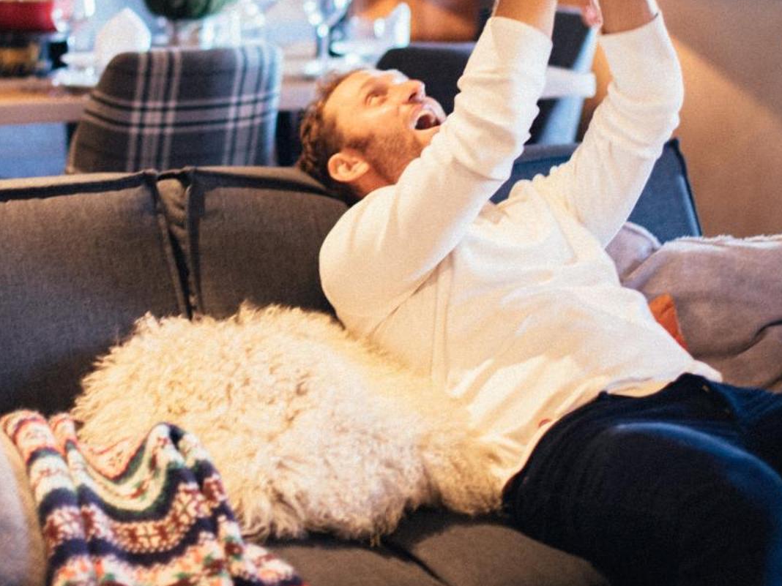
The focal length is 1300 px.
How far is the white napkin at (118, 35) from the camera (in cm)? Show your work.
Opposite edges: (93, 53), (148, 27)
Real size ~ 16.4 cm
Size in the image = sqrt((148 - 93)**2 + (53 - 27)**2) = 61 px
Distance from the camera = focal length * real size / size in the image = 1300 * 16.4 / 61 = 349.5 cm
